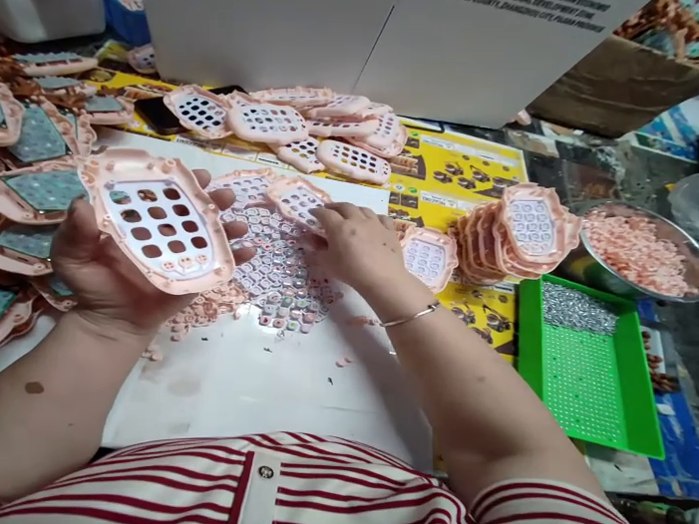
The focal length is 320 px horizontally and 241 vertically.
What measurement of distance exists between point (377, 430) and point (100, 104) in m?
0.56

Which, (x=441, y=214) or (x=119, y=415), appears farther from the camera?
(x=441, y=214)

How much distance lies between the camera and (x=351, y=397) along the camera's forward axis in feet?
1.01

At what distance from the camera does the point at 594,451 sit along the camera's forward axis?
39.0cm

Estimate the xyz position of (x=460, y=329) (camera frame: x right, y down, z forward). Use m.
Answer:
(0.087, 0.074, 0.274)

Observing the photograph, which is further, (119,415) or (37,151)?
(37,151)

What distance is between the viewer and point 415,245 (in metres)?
0.42

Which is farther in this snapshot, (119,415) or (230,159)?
(230,159)

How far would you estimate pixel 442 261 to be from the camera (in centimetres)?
41.6

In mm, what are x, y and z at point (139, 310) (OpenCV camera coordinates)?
(-147, 44, 199)

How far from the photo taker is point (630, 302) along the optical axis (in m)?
0.50

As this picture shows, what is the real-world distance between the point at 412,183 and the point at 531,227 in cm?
19.3

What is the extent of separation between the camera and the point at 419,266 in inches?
15.68

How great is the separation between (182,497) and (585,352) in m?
0.49

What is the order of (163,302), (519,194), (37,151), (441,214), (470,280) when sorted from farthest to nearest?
1. (441,214)
2. (470,280)
3. (519,194)
4. (37,151)
5. (163,302)

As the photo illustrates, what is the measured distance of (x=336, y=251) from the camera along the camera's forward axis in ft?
1.00

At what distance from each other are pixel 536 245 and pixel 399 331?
0.22 m

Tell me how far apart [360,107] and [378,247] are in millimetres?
307

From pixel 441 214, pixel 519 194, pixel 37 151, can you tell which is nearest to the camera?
pixel 37 151

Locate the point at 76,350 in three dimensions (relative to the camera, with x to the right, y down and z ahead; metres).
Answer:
(-0.181, 0.077, 0.177)

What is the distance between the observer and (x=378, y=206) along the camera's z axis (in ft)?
1.54

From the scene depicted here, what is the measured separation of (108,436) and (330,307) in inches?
9.94

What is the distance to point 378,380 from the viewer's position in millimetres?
327
